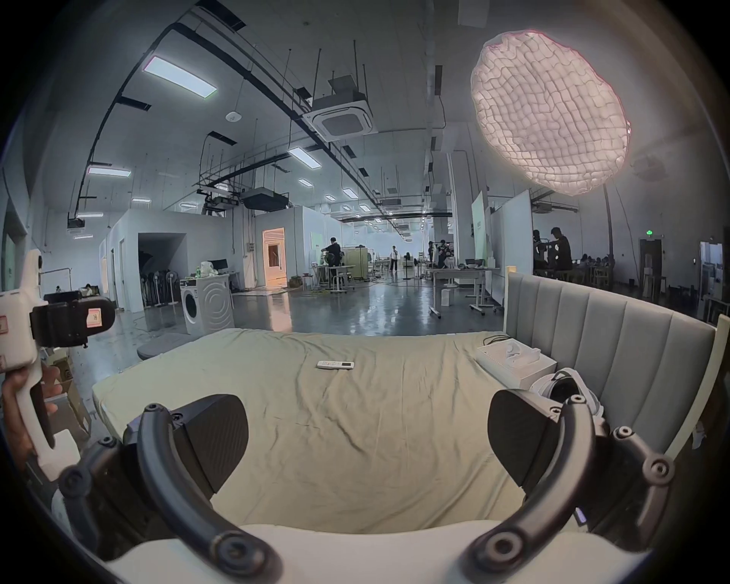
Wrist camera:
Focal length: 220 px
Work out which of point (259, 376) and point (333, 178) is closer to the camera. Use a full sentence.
Looking at point (259, 376) and point (333, 178), what sits nearer the lens is point (259, 376).
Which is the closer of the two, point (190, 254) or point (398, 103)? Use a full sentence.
Measured from the camera, the closer of point (190, 254) and point (398, 103) is point (398, 103).
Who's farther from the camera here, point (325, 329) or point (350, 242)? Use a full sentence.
In terms of distance to the camera, between point (325, 329) and point (350, 242) the larger belongs to point (350, 242).
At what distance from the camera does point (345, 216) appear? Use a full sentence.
From the look of it, point (345, 216) is 7.61 m from the camera.
